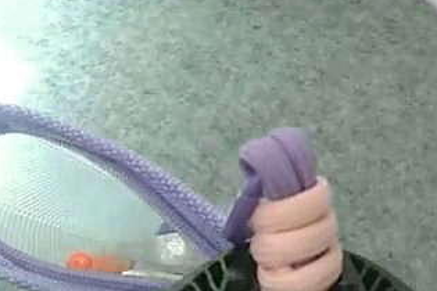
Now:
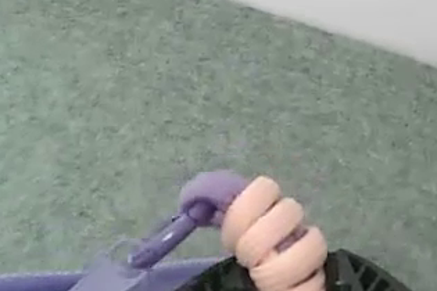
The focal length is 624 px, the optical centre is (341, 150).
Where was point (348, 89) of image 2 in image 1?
out of view
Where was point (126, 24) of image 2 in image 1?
[422, 62]
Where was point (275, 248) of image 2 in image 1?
moved
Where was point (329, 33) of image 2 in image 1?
out of view
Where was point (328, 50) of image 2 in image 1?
out of view
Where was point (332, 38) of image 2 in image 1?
out of view
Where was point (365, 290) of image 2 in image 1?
on the gripper
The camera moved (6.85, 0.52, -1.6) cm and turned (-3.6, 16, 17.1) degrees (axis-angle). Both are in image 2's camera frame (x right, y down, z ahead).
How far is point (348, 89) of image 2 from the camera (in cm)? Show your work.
In image 1: out of view, so can't triangulate
Estimated depth ≈ 46.9 cm
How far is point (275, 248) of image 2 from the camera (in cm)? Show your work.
In image 1: it moved, so can't triangulate
Estimated depth ≈ 11.7 cm
